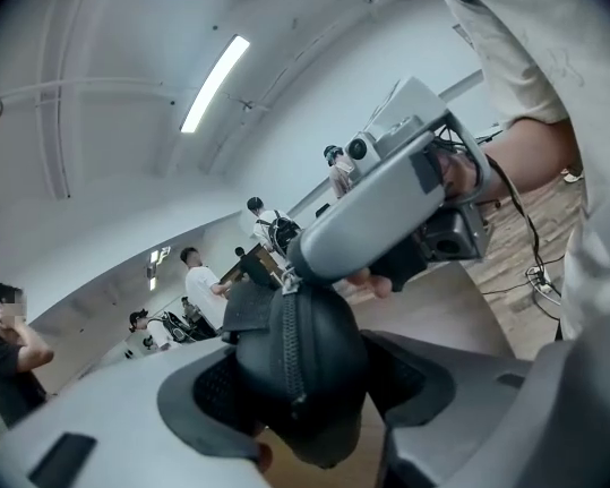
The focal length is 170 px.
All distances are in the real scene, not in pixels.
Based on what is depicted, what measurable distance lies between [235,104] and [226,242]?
306.3cm

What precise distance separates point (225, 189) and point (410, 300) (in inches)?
145.30

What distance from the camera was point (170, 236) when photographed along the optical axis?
211.5 centimetres

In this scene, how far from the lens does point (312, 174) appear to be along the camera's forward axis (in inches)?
109.02

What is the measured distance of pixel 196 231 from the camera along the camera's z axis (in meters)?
2.626

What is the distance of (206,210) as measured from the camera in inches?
108.74

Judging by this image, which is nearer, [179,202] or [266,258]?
[179,202]

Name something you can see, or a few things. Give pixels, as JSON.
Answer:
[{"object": "glasses case", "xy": [302, 371]}]

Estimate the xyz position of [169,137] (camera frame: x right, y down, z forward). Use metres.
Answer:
(-2.025, -1.596, 1.922)

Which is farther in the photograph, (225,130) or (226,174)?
(226,174)

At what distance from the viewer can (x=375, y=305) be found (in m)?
0.500

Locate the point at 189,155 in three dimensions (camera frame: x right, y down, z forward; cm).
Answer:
(-203.3, -156.4, 250.4)

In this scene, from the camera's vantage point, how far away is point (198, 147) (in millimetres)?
2503

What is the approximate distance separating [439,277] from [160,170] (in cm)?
362.9

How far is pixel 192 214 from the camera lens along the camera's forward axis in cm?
253.1

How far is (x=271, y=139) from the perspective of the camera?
8.975 feet

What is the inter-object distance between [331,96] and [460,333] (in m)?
3.095

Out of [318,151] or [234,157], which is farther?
[234,157]
